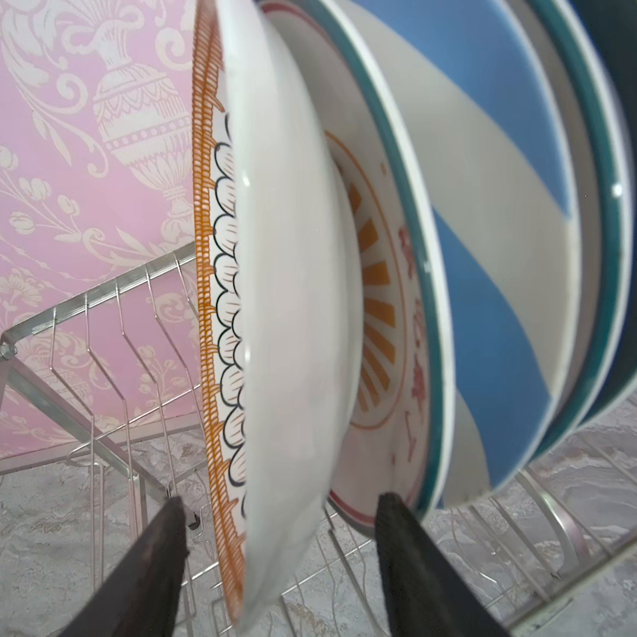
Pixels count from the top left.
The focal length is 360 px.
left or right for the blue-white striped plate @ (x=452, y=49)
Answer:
right
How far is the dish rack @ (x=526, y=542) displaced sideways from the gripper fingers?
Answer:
26 cm to the right
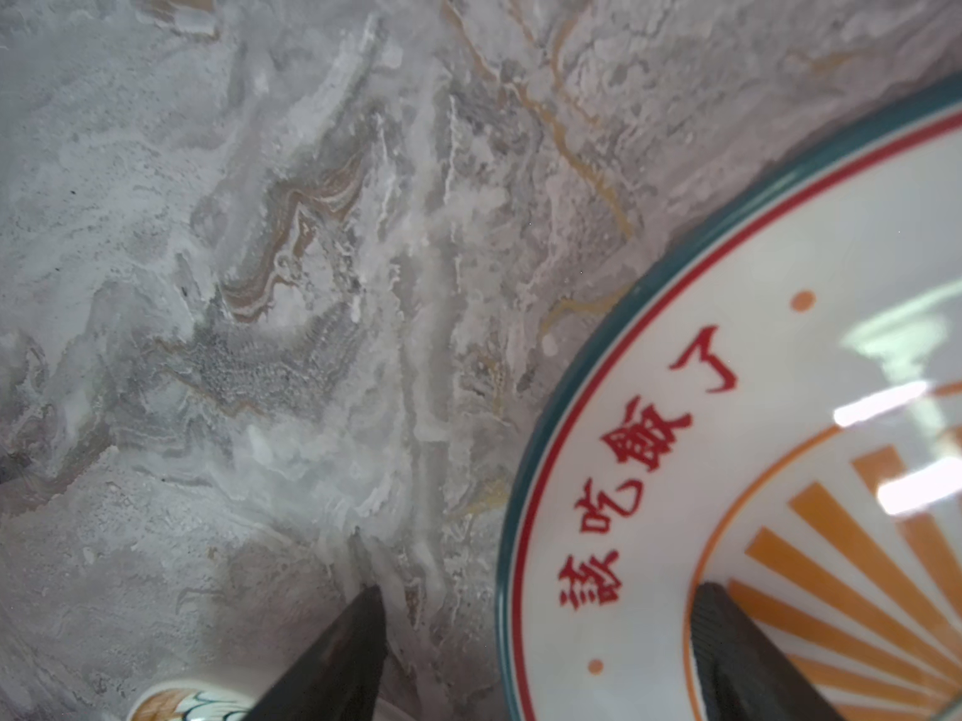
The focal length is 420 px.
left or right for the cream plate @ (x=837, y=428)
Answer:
right
